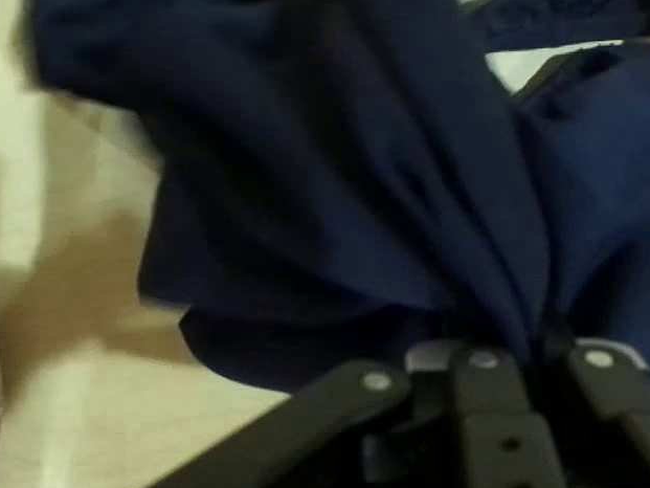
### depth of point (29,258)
38.1 centimeters

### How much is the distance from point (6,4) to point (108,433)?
21.9 centimeters

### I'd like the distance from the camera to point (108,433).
41.6 centimeters

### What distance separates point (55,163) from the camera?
36.6 centimeters

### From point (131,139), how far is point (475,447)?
29.7 centimeters

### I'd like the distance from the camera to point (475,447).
9.6 centimeters

